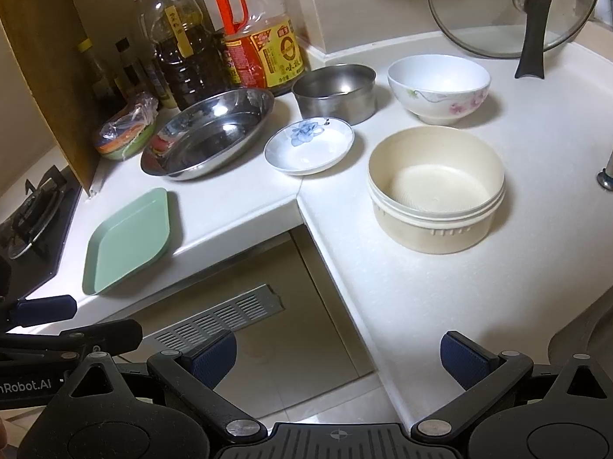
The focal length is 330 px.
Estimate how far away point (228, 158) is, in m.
0.38
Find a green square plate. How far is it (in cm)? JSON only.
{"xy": [129, 241], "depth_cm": 34.8}
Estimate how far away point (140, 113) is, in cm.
45.2
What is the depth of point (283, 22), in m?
0.41
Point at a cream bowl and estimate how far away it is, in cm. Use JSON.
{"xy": [434, 186], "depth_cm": 30.8}
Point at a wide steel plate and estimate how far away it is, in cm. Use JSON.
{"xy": [207, 132], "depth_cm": 45.2}
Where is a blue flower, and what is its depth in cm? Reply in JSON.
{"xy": [306, 131], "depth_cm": 38.7}
